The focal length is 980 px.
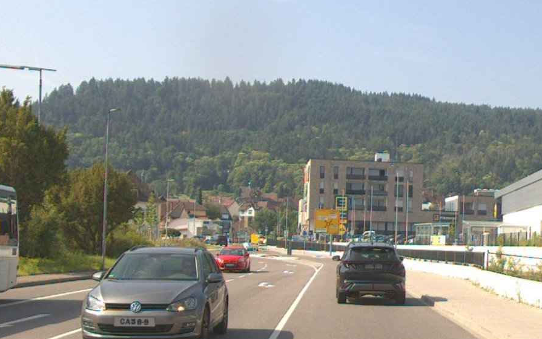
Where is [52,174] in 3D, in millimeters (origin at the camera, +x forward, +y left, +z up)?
(49997, 10597, -291)

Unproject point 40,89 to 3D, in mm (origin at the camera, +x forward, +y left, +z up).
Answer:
(56856, 12599, 4133)

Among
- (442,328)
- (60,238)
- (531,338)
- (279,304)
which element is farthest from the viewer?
(60,238)

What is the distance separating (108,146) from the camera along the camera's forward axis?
52.6m

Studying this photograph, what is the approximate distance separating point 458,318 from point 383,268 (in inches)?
184

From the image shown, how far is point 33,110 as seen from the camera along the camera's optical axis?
4785 centimetres

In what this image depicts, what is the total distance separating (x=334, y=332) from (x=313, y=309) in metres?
6.05

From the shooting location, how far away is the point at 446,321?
20.0 m

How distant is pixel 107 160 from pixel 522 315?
35613 mm

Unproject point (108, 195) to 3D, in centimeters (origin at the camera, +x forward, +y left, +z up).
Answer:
(6115, 973, -155)

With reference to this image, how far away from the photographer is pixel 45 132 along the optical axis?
48.1 metres

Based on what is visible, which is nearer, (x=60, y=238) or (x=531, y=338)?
(x=531, y=338)

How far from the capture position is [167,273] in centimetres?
1745

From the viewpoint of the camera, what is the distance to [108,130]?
52501 millimetres

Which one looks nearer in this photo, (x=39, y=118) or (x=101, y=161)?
(x=39, y=118)

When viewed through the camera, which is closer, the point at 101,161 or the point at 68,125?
the point at 68,125

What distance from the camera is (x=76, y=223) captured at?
61.8 meters

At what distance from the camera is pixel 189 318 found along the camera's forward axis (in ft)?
46.5

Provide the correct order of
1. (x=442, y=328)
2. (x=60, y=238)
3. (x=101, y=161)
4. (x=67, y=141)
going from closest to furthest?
1. (x=442, y=328)
2. (x=67, y=141)
3. (x=60, y=238)
4. (x=101, y=161)

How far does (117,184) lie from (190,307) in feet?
154

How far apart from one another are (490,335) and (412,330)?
168 cm

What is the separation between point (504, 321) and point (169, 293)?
721 centimetres

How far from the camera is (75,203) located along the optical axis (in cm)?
6043
